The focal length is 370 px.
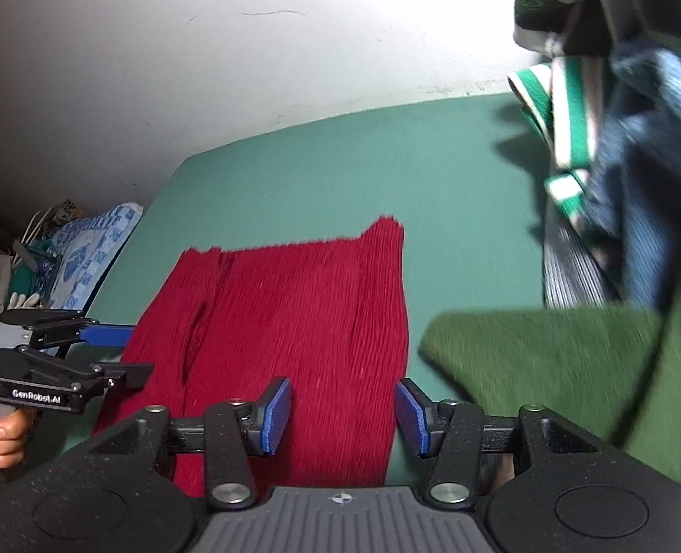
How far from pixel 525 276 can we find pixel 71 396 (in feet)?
0.861

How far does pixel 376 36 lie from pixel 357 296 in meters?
0.234

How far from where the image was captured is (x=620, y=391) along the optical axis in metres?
0.096

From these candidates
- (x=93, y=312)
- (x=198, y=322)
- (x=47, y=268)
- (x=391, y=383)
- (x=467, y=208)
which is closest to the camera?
(x=391, y=383)

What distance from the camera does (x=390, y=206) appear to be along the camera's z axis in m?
0.253

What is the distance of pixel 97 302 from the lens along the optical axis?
39.5 cm

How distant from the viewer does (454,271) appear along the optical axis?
0.201 m

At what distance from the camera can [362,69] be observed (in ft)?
1.018

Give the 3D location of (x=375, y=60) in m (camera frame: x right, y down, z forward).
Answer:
(0.031, -0.197, 0.297)

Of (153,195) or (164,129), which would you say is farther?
(153,195)

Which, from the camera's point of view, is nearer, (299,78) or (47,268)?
(299,78)

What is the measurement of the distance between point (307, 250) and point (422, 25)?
0.687ft

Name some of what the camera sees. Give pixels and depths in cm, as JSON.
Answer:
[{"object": "dark green garment", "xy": [545, 369], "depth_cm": 12.5}]

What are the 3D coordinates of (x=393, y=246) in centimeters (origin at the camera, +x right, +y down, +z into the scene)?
(3.1, -1.8, 21.9)

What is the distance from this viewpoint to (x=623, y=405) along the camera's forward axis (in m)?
0.092

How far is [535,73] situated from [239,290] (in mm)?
242

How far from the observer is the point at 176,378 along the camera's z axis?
0.226 metres

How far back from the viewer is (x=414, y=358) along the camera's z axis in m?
0.182
